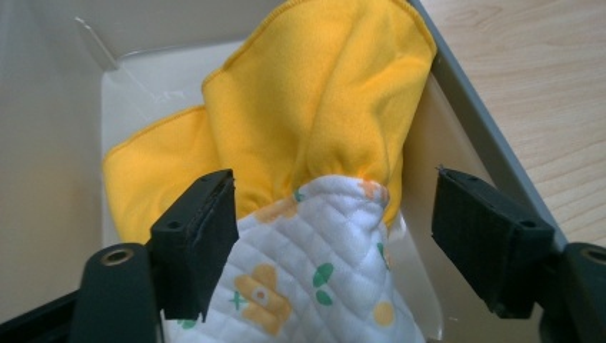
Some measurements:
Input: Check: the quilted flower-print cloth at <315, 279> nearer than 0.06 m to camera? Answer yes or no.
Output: no
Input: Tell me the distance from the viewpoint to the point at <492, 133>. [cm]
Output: Approximately 11.8 cm.
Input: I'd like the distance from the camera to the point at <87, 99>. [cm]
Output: It's about 19.9 cm away.
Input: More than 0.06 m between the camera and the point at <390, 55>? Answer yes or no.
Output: yes
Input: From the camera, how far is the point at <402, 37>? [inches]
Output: 4.8 in, roughly.
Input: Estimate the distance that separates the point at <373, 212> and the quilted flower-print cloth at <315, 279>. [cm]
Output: About 3.2 cm.
